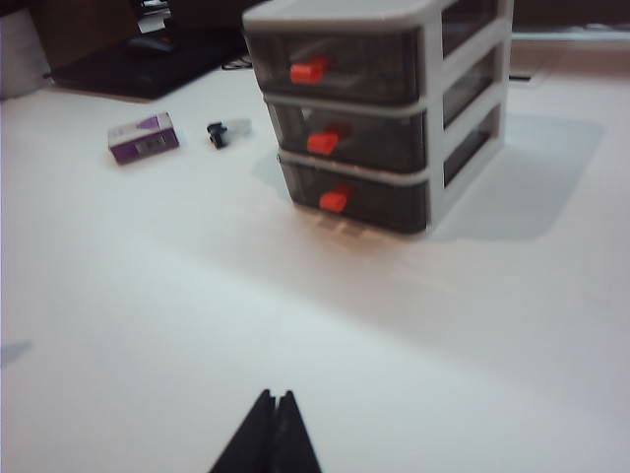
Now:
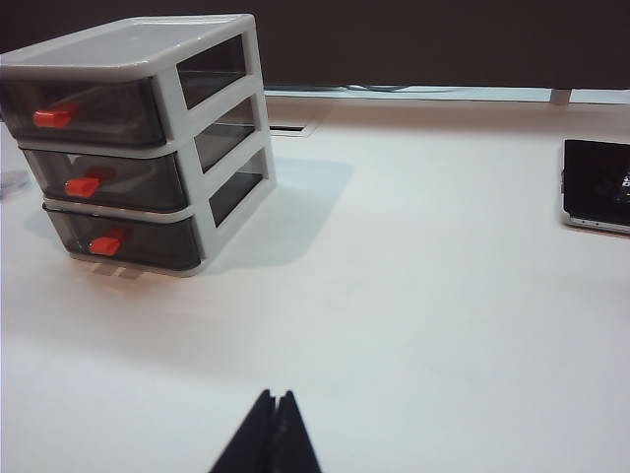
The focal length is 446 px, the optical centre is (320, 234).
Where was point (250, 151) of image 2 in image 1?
[487, 106]
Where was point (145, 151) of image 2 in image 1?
[394, 109]
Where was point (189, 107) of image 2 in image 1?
[444, 60]
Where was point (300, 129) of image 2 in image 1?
[527, 79]
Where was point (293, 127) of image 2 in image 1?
[519, 76]
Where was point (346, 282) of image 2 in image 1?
[607, 275]
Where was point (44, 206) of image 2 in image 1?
[279, 158]
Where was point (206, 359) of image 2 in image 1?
[440, 337]
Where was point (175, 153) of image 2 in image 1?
[424, 112]
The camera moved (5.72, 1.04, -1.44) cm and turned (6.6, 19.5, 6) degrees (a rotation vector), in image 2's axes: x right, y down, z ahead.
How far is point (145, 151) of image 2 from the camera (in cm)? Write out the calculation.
In image 1: (394, 109)
Lens distortion: small
Corrected for the turn = (394, 109) rotated by (-6.6, -19.5, -6) degrees = (230, 164)
Parallax in x = 230 − 145 = 85 px
Pixels from centre = 230 − 320 = -90 px
Depth = (focal length × move right − pixels from centre × move ahead) ÷ parallax = (446 × 5.72 − (-90) × (-1.44)) ÷ 85 = (2551.12 − 129.6) ÷ 85 = 2421.52 ÷ 85 = 28.5 cm
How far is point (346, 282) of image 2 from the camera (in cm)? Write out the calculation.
In image 1: (607, 275)
Lens distortion: small
Corrected for the turn = (607, 275) rotated by (-6.6, -19.5, -6) degrees = (432, 299)
Parallax in x = 432 − 346 = 86 px
Pixels from centre = 432 − 320 = 112 px
Depth = (focal length × move right − pixels from centre × move ahead) ÷ parallax = (446 × 5.72 − 112 × (-1.44)) ÷ 86 = (2551.12 − (-161.28)) ÷ 86 = 2712.4 ÷ 86 = 31.5 cm
